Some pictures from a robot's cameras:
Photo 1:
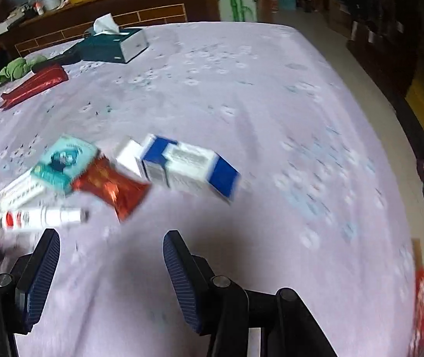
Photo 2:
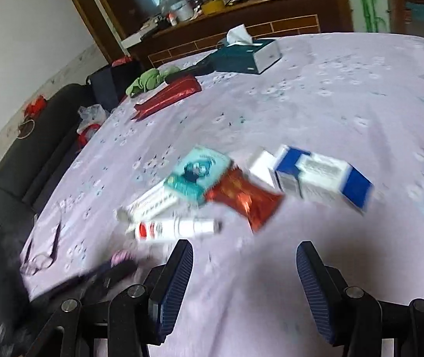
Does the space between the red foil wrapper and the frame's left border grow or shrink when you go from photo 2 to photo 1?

shrink

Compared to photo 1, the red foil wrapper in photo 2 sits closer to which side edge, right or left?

right

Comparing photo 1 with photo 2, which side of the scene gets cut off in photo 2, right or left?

right

